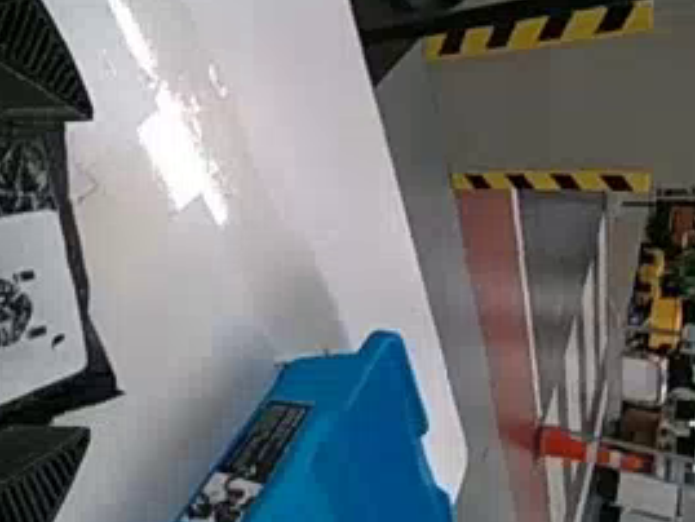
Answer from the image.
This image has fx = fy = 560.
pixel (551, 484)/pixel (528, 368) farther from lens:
pixel (551, 484)
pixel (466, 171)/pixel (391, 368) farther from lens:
pixel (466, 171)
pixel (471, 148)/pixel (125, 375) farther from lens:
pixel (471, 148)
